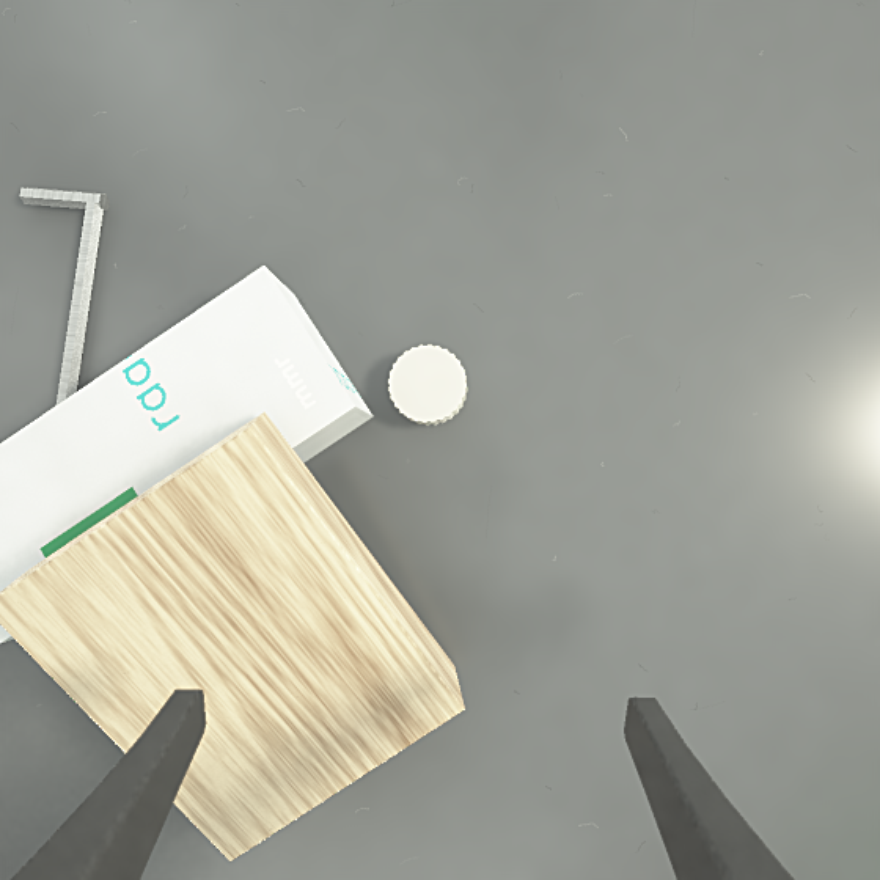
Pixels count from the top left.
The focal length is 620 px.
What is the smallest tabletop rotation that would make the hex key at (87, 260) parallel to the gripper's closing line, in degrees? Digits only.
85

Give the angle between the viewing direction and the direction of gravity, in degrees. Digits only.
6

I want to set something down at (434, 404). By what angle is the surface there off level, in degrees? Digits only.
0

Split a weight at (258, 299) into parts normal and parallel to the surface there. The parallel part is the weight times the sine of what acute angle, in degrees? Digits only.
0

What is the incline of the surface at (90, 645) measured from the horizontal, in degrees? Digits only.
19

